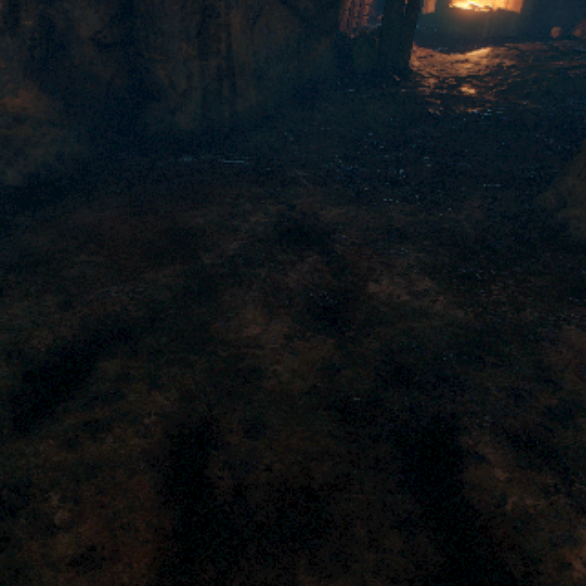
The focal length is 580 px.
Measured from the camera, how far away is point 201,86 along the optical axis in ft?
27.1

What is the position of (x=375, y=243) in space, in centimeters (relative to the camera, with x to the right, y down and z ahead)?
(76, -48, 607)

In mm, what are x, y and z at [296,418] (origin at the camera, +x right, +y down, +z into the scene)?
(-4, 867, 4010)

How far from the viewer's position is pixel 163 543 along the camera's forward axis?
3.05m

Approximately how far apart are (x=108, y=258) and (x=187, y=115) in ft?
11.7

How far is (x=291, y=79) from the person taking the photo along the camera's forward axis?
402 inches

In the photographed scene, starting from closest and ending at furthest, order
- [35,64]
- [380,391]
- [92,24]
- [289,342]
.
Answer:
[380,391] < [289,342] < [35,64] < [92,24]

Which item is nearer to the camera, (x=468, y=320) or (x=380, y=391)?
(x=380, y=391)

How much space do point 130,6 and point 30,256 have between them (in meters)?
4.57

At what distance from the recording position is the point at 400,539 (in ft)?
10.9

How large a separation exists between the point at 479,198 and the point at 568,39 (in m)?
8.41

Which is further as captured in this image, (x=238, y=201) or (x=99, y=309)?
(x=238, y=201)

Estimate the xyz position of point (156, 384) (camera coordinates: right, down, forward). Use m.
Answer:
(-1.00, 0.66, 4.05)

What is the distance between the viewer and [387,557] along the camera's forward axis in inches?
126

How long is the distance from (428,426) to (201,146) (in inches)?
220

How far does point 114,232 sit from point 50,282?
95 centimetres

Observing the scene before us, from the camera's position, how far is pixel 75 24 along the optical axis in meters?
7.92

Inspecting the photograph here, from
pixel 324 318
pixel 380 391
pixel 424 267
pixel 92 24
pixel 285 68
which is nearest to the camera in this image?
pixel 380 391

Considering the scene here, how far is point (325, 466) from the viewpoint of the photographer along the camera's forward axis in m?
3.69

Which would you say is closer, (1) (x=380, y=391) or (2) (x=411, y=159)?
(1) (x=380, y=391)

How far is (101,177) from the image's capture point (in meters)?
7.09

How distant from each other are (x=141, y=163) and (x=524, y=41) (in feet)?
33.2

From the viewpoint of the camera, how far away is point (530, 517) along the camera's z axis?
344cm
